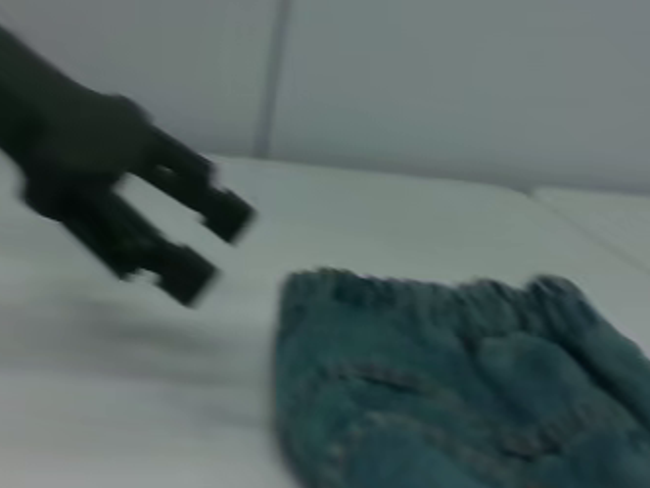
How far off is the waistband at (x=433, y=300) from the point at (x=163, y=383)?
11.1 centimeters
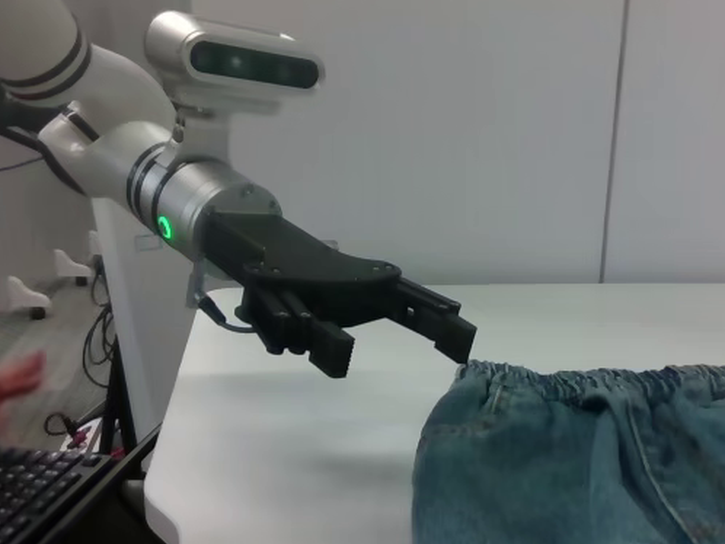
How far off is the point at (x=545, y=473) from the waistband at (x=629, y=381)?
11.0 centimeters
